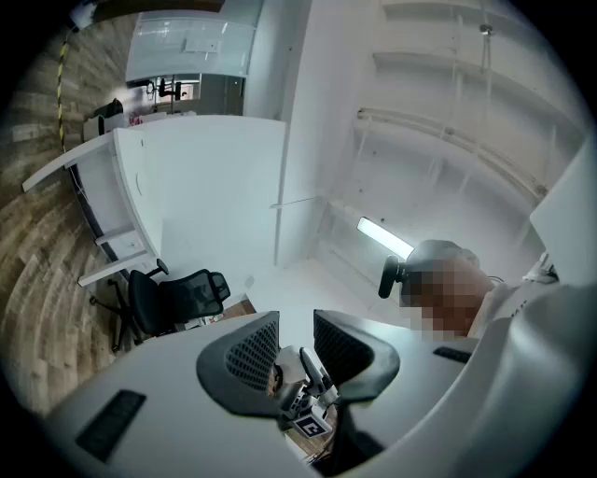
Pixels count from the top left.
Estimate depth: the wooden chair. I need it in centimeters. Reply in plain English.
This image doesn't seem to have a wooden chair in it.

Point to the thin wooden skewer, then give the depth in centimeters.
I don't see a thin wooden skewer.

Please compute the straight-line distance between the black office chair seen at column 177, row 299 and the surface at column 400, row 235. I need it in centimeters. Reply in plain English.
Just about 316 cm.

